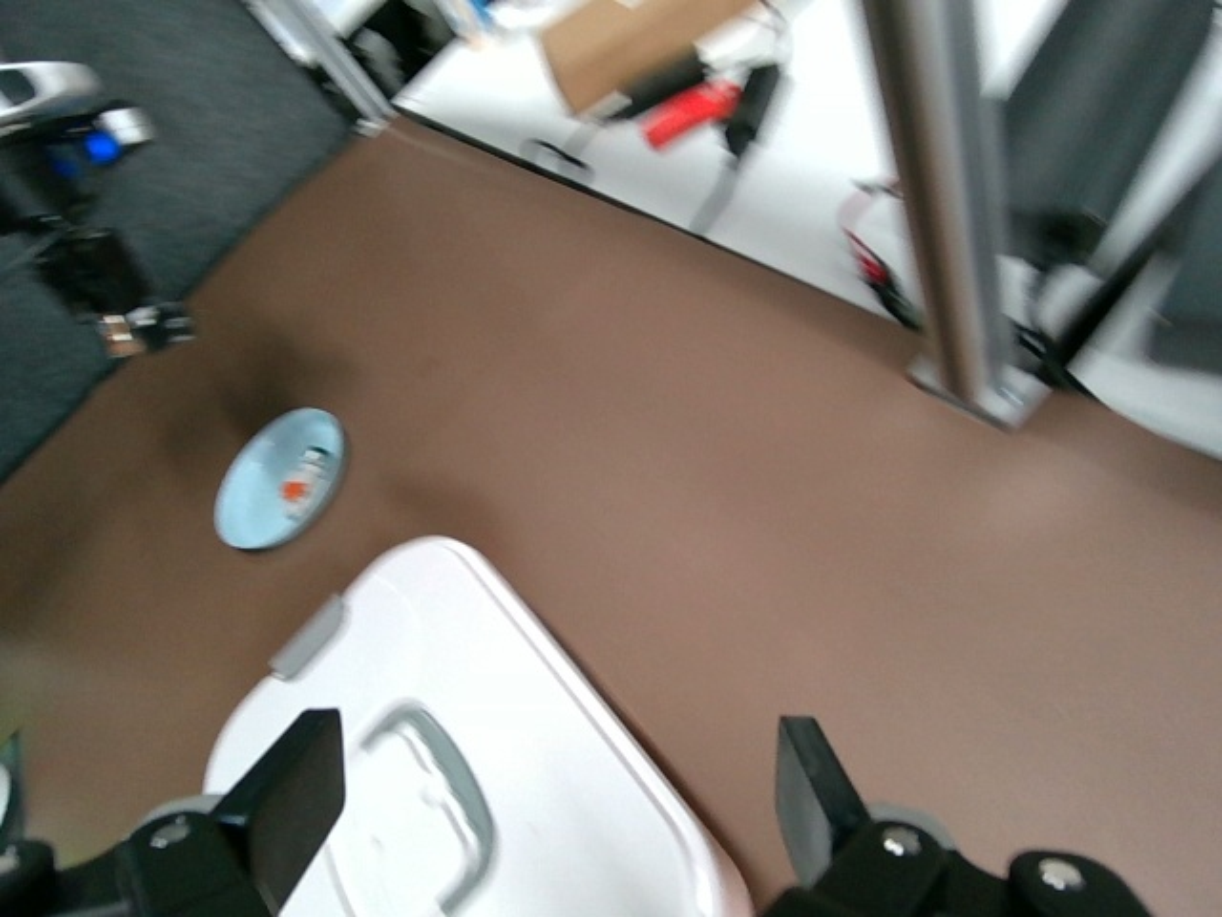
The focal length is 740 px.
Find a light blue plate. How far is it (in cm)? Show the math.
Pixel: (252, 516)
Edges: (222, 539), (337, 424)
Size in pixels = √((337 − 222)² + (539 − 424)²) = 163 px
Physical size ≈ 18.8 cm
Depth = focal length × physical size / size in pixels = 740 × 18.8 / 163 = 85.3 cm
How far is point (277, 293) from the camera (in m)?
1.150
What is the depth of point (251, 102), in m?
1.251
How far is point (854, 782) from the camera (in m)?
0.447
